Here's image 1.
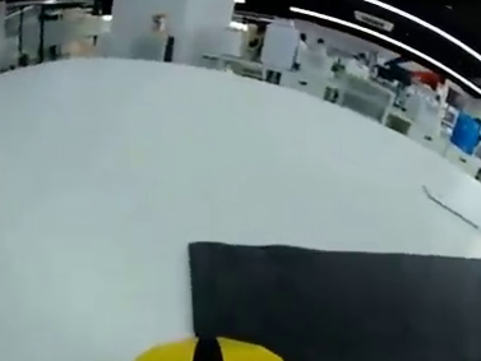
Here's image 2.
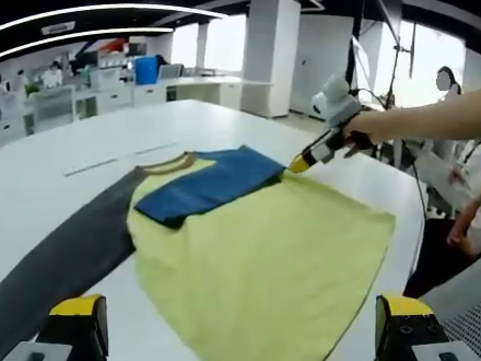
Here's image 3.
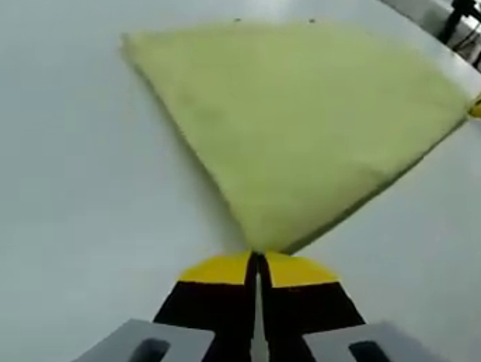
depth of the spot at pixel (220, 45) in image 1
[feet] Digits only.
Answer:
7.8
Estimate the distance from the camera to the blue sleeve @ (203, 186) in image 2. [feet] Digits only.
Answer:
1.2
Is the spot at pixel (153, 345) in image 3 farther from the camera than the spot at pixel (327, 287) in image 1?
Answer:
no
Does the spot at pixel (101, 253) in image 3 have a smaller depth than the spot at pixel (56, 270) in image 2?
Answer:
yes
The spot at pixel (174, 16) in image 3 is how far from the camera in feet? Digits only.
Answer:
0.9
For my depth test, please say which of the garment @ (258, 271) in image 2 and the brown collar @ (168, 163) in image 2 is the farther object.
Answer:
brown collar
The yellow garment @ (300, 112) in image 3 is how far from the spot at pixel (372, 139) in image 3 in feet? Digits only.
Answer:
0.2
